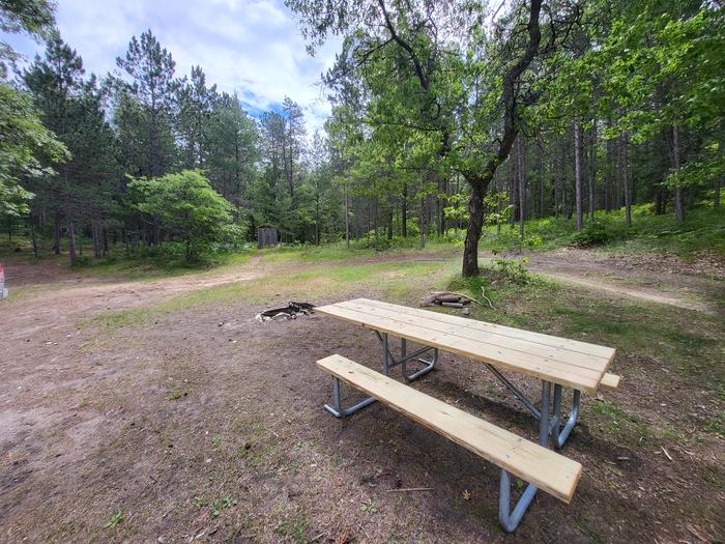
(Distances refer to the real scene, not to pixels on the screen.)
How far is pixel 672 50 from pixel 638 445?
4.95 m

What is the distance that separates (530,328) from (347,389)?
113 inches

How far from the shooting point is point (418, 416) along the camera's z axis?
172 centimetres

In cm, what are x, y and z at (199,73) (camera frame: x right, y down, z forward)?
(-1292, -1575, 2247)

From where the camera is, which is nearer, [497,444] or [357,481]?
[497,444]

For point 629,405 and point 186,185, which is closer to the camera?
point 629,405

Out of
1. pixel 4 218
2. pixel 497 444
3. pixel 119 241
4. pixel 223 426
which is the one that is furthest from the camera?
pixel 119 241

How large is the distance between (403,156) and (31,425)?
22.0 feet

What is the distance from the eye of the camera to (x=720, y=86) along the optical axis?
3.54 meters

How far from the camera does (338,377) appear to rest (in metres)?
2.41

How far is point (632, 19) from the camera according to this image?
4.15 metres

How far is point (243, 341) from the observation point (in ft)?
14.3

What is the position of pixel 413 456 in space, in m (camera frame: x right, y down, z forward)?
(0.37, 1.32, 2.04)

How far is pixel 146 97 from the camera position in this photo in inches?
744

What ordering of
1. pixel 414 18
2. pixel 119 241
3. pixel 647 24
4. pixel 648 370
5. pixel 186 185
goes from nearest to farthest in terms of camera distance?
1. pixel 648 370
2. pixel 647 24
3. pixel 414 18
4. pixel 186 185
5. pixel 119 241

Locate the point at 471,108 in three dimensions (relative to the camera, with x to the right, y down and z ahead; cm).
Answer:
(186, -279, 484)

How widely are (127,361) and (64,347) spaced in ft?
4.69

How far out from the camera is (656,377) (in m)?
2.83

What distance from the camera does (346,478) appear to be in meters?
1.87

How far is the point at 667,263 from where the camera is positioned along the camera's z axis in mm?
7504

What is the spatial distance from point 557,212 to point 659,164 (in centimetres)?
1044

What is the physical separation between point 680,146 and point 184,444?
16.6m
